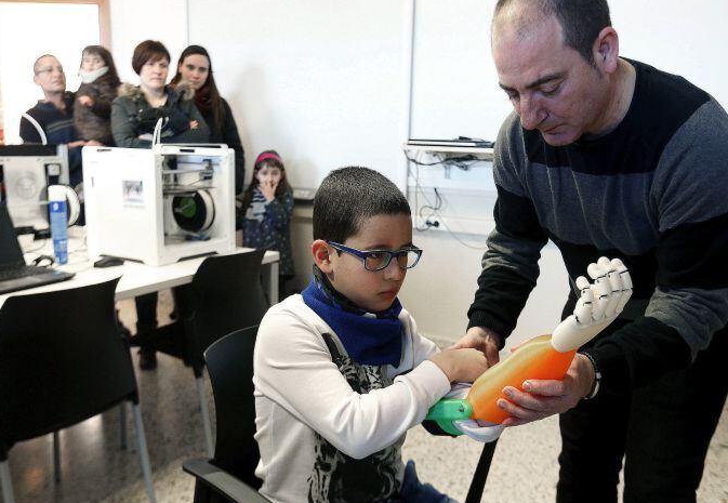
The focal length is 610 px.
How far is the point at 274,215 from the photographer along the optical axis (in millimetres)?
3806

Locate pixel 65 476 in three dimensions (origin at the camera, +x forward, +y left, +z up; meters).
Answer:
(2.24, 1.07, -0.81)

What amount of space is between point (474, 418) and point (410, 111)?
2.89m

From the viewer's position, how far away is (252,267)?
7.84ft

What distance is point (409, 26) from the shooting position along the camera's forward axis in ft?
11.7

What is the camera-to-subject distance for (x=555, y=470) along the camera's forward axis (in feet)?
7.66

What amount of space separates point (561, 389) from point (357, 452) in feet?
1.12

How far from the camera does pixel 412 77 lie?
143 inches

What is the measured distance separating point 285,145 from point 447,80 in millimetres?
1261

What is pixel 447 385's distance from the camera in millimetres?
1045

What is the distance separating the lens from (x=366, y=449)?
39.6 inches

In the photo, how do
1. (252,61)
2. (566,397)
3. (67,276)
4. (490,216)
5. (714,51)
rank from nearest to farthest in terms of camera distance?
(566,397) → (67,276) → (714,51) → (490,216) → (252,61)

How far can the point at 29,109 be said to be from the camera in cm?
381

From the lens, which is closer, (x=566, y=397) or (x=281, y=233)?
(x=566, y=397)

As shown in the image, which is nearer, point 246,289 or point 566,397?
point 566,397

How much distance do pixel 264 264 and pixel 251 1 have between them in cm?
223

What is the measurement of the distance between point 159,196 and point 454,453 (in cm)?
152

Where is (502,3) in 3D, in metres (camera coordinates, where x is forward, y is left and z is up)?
(1.01, -0.23, 0.41)

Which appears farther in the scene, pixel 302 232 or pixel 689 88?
pixel 302 232

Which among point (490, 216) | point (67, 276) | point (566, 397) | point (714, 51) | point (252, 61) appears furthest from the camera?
point (252, 61)

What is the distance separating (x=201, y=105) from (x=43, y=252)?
1.46 metres

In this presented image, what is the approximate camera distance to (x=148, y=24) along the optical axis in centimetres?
464

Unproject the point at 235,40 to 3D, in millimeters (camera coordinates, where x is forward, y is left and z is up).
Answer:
(4296, 893, 1466)
